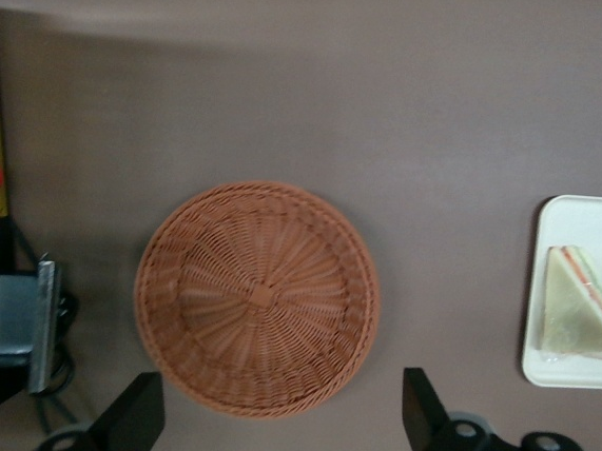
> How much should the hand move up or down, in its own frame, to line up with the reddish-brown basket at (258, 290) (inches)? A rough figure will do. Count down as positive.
3
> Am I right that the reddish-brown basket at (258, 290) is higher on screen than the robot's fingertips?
yes
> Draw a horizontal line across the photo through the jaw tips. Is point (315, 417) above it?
no
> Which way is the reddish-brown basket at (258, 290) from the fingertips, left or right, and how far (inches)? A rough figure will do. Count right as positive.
-4
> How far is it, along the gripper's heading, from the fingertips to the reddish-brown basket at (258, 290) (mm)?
358
